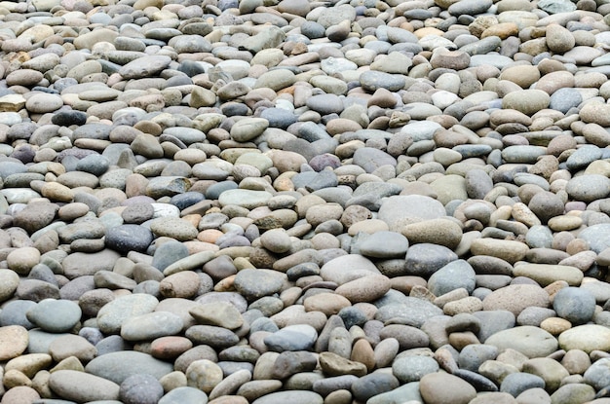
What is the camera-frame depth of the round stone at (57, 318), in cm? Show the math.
Opposite edges: (26, 314), (81, 317)
Actual size across the line of sight ≈ 18.6 cm
Size in pixels = sqrt((81 - 26)^2 + (317 - 314)^2) = 55 px
Focal length ≈ 820 px
Distance from the camera = focal length * actual size / size in pixels = 820 * 18.6 / 55 = 277.3 cm
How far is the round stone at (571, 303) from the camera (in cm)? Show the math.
Opposite edges: (552, 305), (596, 305)
Actual size across the line of sight ≈ 14.2 cm
Size in pixels = 596 - 552 = 44 px
Distance from the camera = focal length * actual size / size in pixels = 820 * 14.2 / 44 = 264.6 cm
